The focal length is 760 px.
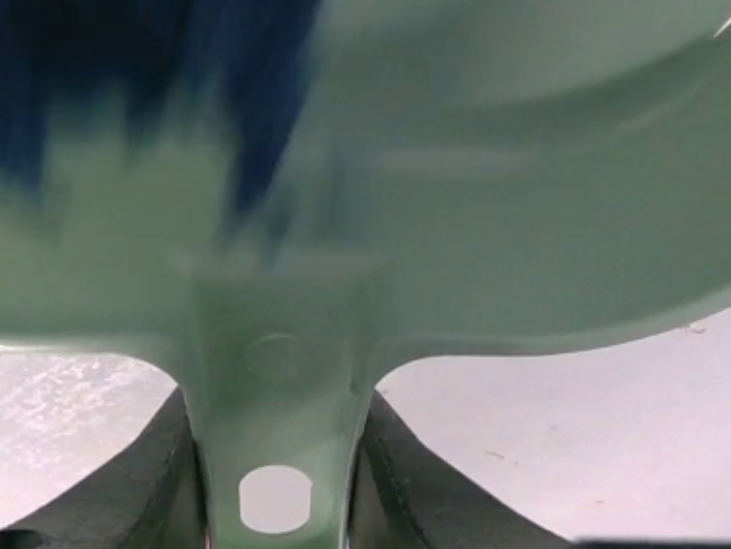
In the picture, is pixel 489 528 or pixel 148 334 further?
pixel 148 334

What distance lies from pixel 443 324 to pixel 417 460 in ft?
0.062

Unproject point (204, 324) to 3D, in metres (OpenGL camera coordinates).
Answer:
(-0.023, -0.007, -0.105)

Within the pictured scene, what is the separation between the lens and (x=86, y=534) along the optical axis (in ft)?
0.236

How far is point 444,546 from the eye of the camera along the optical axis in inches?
2.78

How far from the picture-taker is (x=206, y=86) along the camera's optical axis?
99 mm

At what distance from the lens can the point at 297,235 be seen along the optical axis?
10.9 cm

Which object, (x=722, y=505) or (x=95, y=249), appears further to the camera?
(x=722, y=505)

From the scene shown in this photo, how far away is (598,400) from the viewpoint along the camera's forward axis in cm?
18.0

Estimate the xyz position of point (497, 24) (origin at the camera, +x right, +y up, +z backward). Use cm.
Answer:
(1.7, 3.2, -10.2)

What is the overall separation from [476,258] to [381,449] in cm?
2.9

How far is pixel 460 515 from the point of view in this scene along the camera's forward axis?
0.082 m

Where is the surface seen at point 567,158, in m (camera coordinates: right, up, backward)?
(0.028, 0.016, -0.110)

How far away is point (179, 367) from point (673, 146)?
7.3 centimetres

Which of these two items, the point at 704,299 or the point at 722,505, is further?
the point at 722,505

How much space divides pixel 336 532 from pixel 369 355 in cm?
3.5

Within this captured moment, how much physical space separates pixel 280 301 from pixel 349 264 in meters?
0.011

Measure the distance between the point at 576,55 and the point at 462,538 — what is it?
2.57 inches

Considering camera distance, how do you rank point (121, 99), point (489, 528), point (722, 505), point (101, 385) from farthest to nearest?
1. point (722, 505)
2. point (101, 385)
3. point (121, 99)
4. point (489, 528)

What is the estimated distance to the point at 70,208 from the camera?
0.335 ft

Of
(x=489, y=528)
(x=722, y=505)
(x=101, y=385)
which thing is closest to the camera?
(x=489, y=528)

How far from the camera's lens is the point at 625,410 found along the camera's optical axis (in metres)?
0.185

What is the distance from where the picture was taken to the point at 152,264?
0.345 ft
